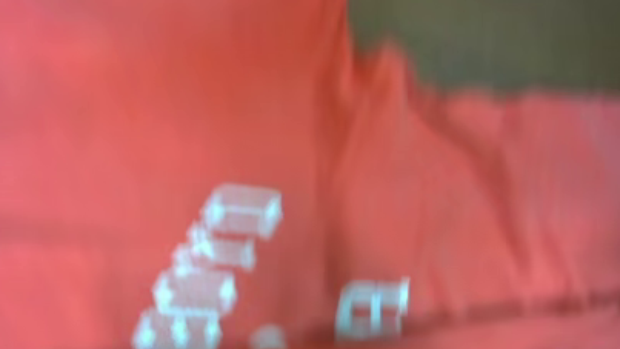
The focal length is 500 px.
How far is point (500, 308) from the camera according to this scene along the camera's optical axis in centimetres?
37.3

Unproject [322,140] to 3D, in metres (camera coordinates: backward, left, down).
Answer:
(-0.305, -0.007, -0.020)

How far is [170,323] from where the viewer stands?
0.254 metres

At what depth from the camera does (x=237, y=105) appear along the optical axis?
28.0cm

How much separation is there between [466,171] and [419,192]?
0.048m

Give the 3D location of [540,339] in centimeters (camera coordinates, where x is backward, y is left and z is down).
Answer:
(-39.3, -18.6, 13.3)

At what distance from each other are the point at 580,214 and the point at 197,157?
0.337 m

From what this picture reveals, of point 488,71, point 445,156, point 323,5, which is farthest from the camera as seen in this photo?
point 488,71

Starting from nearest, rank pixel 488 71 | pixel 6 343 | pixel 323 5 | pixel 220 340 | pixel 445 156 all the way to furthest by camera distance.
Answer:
pixel 6 343, pixel 220 340, pixel 323 5, pixel 445 156, pixel 488 71

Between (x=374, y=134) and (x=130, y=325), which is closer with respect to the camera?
(x=130, y=325)

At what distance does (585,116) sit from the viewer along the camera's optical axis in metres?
0.438

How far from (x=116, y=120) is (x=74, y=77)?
2.7cm

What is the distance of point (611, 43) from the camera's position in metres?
0.463

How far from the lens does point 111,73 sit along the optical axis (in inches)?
9.80

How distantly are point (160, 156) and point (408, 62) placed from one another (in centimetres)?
18.0

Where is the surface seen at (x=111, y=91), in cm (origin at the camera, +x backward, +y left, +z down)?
(-24.8, 9.8, -4.1)

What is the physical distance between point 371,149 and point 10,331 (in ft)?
0.723

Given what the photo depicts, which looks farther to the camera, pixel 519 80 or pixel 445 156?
pixel 519 80

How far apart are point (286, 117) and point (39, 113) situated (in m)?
0.129

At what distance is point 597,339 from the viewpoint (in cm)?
42.5

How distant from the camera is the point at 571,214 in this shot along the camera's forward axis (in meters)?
0.422

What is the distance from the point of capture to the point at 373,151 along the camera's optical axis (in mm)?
324

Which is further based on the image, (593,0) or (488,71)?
(593,0)
